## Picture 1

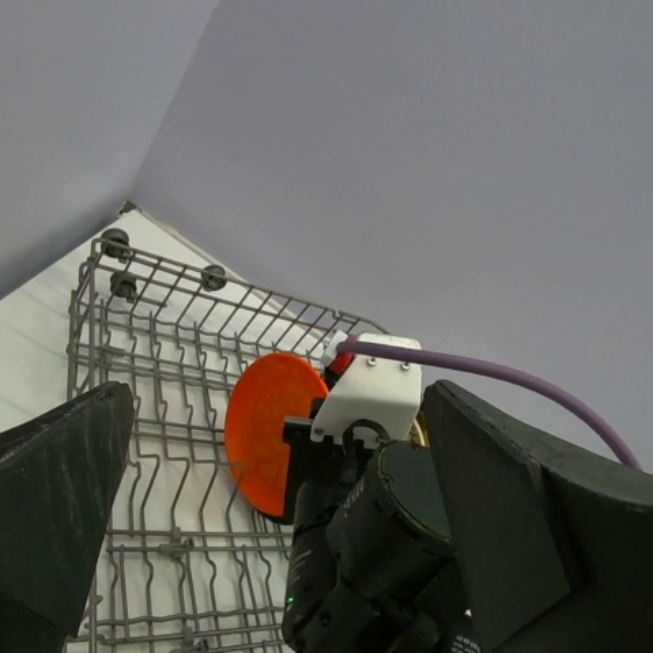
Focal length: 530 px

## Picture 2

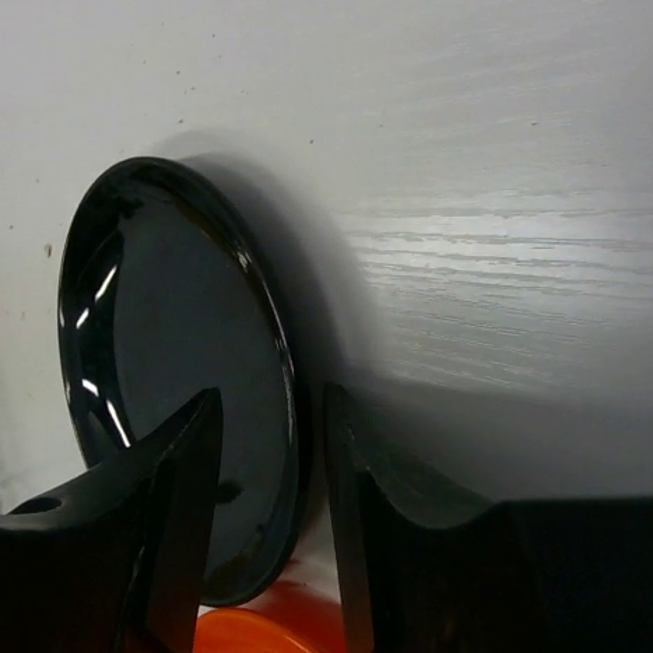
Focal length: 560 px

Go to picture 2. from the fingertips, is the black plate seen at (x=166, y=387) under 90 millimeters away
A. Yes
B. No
A.
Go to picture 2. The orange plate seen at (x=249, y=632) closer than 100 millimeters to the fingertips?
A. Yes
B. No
A.
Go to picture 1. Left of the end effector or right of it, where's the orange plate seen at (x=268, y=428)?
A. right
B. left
B.
